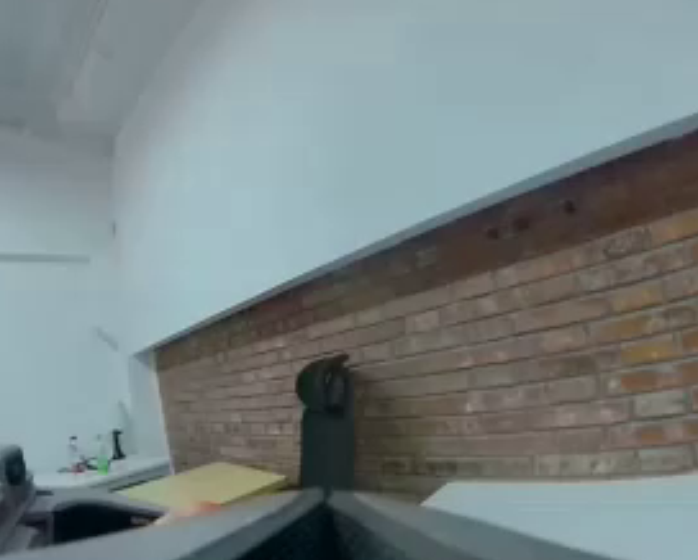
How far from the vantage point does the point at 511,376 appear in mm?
865

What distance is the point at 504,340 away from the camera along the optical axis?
2.904ft

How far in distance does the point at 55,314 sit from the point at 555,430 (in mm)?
2527

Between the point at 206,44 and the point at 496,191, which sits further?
the point at 206,44

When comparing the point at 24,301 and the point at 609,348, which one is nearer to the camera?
the point at 609,348

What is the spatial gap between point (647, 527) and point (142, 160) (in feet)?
8.60

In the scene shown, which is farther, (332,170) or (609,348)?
(332,170)

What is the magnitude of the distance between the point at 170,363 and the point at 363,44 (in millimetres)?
1892

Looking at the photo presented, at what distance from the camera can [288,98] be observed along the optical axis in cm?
123.3

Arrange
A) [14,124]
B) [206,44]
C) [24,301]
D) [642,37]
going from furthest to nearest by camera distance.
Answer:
[14,124] → [24,301] → [206,44] → [642,37]

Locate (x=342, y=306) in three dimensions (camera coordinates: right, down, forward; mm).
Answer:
(-21, 86, 1235)

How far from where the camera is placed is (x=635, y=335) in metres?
0.69

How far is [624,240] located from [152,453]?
2495mm

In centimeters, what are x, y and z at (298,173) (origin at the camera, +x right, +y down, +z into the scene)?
(-15.5, -33.2, 118.7)

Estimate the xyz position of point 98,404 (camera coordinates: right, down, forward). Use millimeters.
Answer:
(-1478, 715, 1993)

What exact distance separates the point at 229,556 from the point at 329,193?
42.33 inches

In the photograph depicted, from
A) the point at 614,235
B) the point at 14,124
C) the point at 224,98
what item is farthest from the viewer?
the point at 14,124

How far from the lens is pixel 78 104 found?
2137 mm

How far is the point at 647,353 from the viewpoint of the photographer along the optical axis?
2.200 feet

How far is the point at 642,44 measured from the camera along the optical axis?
1.882ft

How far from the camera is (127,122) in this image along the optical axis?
2377mm

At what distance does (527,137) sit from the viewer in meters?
0.73

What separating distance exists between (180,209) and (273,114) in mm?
721
